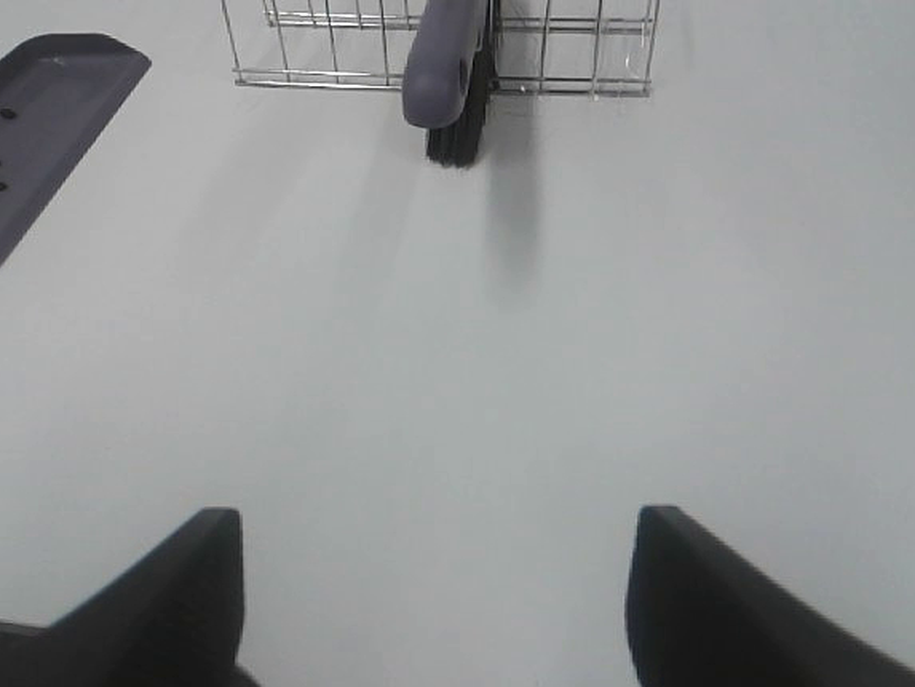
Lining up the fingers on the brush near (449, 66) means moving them 12 mm right and 65 mm up.
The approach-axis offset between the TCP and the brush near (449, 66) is 282 mm.
